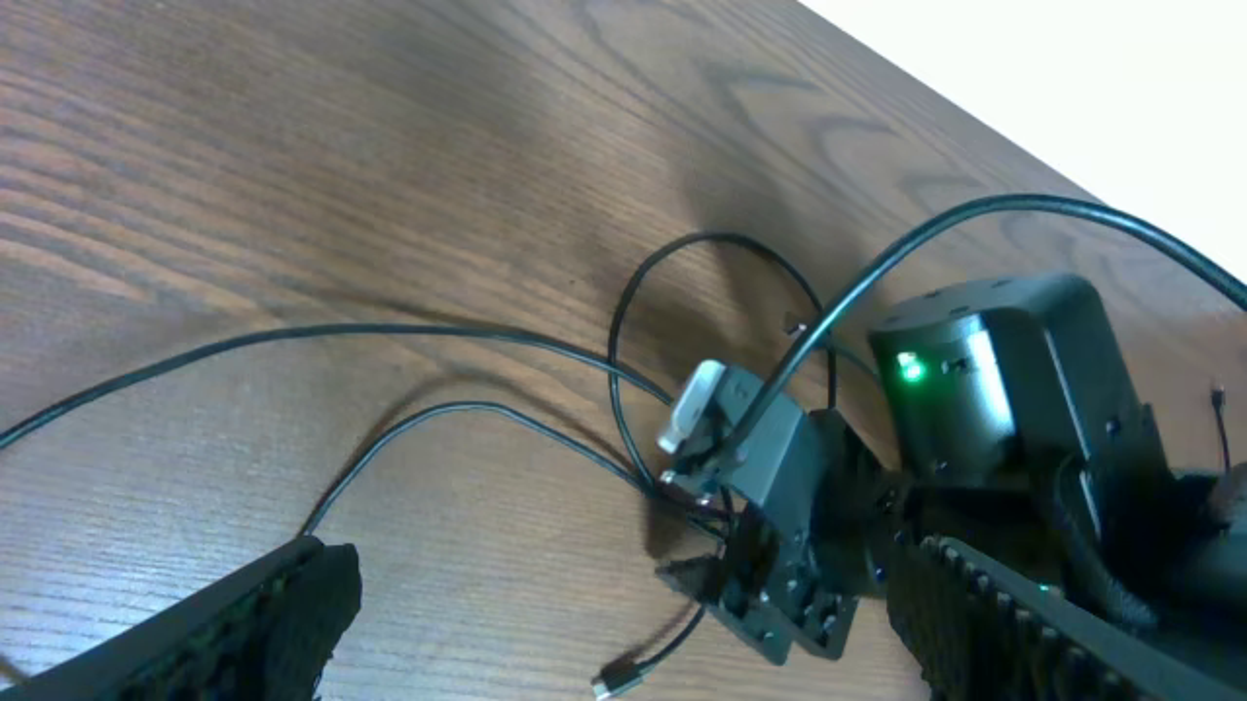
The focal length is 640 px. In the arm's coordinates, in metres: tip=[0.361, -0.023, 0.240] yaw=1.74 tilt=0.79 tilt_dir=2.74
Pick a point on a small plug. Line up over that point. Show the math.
Small plug: at (620, 674)
Going straight down, the gripper lands at: (380, 496)
Offset right in the image ≈ 0.135 m
Offset up in the image ≈ -0.100 m
Image right, in the arm's axes = (cos(yaw), sin(yaw)) = (cos(1.74), sin(1.74)) = (-0.168, 0.986)
Image up, in the arm's axes = (-sin(yaw), cos(yaw)) = (-0.986, -0.168)
Move = offset right × image right + offset up × image up = 0.135 × (-0.168, 0.986) + (-0.100) × (-0.986, -0.168) = (0.076, 0.150) m
New position = tip + move = (0.361, -0.023) + (0.076, 0.150) = (0.437, 0.127) m
Length of the move = √(0.076² + 0.150²) = 0.168 m
Lined up already (within 0.02 m)? 0.168 ≥ 0.02, so no
